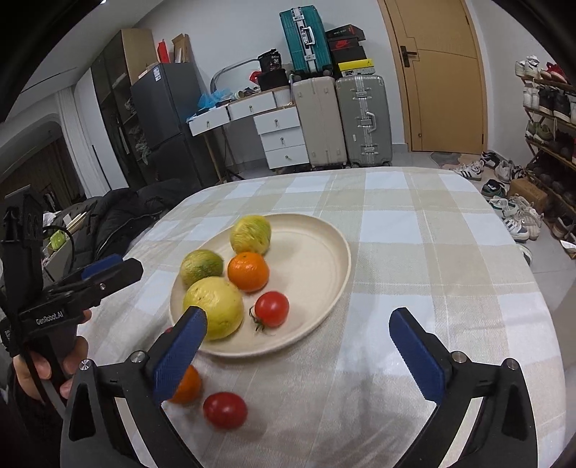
Question: What is the Euclidean distance between the red tomato at column 272, row 308 and point column 184, row 112?
Answer: The distance is about 2.76m.

Question: What distance separates point column 155, row 91 from the camera?
Answer: 1.68m, roughly.

Question: Which one is more in the foreground, point column 395, row 170 or the red tomato at column 272, row 308?
Answer: The red tomato at column 272, row 308 is the nearer one.

Question: What's the spatial distance between point column 305, row 427 and point column 155, row 91?
Answer: Straight line: 3.04m.

